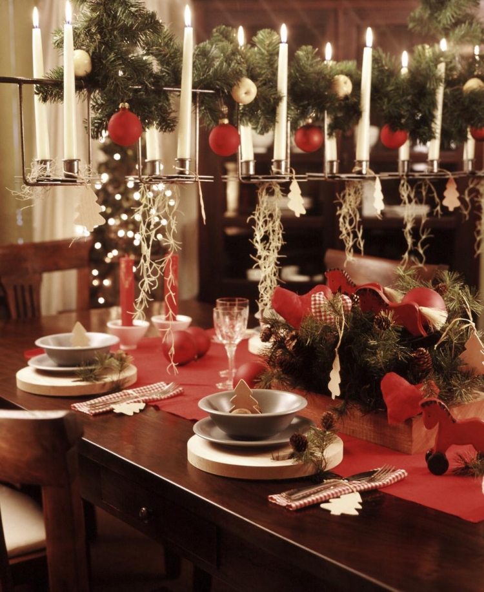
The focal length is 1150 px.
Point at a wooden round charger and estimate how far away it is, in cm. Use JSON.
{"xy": [254, 460], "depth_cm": 204.1}
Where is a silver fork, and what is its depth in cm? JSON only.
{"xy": [336, 482], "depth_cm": 198.7}
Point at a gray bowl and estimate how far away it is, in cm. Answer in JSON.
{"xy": [253, 423], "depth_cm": 206.8}
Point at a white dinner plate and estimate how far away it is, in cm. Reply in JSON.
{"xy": [225, 440], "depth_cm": 209.1}
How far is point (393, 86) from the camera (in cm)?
292.1
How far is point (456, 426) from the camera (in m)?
2.007
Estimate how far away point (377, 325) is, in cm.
223.1
